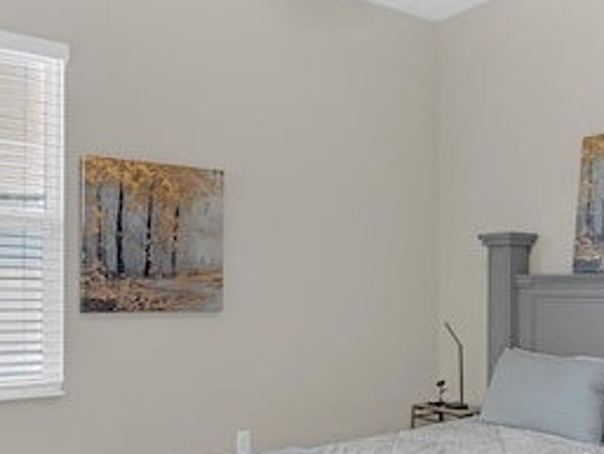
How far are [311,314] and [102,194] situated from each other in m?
1.28

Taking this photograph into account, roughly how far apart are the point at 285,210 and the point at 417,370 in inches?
52.0

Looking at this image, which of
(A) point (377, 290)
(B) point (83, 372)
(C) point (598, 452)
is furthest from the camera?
(A) point (377, 290)

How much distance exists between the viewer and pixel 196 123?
3.61 metres

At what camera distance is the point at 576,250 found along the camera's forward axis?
355 cm

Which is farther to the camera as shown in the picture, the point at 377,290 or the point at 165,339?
the point at 377,290

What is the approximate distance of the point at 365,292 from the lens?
4137 mm

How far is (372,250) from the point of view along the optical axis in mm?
4183

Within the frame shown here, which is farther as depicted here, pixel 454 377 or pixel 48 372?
pixel 454 377

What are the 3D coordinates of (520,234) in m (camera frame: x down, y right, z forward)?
(0.05, 1.17, 3.83)

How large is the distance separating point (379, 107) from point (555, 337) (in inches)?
65.2

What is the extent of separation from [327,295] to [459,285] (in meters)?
0.87

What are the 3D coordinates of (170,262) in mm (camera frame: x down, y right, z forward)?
(178, -616, 3474)

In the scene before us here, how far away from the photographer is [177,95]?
3574 mm

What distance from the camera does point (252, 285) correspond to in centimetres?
373

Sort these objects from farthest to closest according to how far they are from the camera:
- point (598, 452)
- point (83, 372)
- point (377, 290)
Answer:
point (377, 290)
point (83, 372)
point (598, 452)

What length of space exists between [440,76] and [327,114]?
0.93 meters

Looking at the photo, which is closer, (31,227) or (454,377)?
(31,227)

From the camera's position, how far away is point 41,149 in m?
3.23

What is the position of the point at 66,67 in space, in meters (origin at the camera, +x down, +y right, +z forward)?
(-0.68, -1.02, 3.30)

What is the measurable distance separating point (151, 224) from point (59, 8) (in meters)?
1.01

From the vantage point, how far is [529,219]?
3.90 m

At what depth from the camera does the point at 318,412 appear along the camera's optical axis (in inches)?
154
